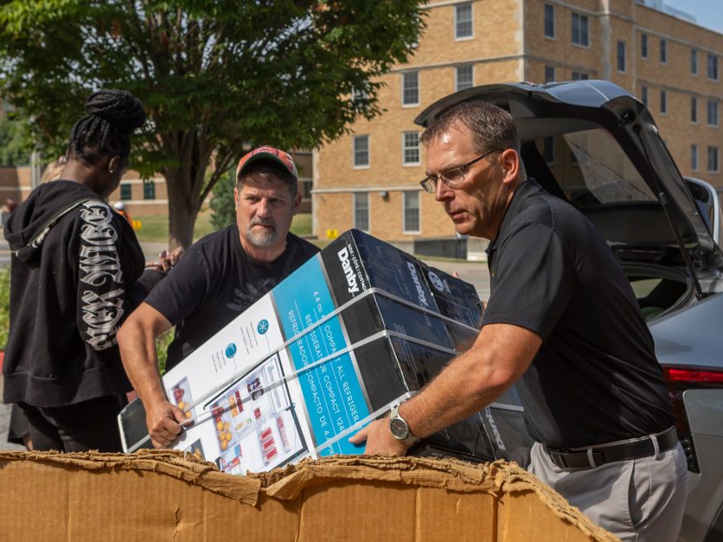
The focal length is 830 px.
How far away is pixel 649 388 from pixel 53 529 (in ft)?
5.69

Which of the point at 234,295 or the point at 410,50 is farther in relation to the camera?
the point at 410,50

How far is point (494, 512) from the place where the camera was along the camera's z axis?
147 centimetres

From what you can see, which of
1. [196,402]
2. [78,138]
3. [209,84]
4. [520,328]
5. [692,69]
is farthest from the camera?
[692,69]

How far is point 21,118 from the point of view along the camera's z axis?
42.2ft

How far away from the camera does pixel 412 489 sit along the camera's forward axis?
145 cm

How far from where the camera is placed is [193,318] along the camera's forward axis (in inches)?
131

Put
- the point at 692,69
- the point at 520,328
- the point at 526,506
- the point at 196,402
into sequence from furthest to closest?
the point at 692,69 → the point at 196,402 → the point at 520,328 → the point at 526,506

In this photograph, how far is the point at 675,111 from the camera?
5910 cm

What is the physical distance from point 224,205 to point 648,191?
152 ft

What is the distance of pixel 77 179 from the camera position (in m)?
3.26

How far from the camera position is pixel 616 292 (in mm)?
2365

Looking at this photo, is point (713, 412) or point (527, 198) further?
point (713, 412)

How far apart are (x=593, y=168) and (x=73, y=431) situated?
8.51 ft

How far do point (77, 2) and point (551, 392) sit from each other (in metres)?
9.21

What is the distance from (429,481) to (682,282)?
2.91 metres

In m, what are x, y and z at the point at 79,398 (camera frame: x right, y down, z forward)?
(-1.07, 0.49, 3.15)

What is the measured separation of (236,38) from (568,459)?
32.8 feet

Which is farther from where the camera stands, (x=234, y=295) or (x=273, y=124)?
(x=273, y=124)

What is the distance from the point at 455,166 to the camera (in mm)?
2391

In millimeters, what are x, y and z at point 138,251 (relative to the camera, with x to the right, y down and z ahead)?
(-883, -79, 3287)

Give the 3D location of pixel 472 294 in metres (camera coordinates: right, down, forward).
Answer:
(0.42, 0.09, 3.13)

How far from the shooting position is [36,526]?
56.5 inches
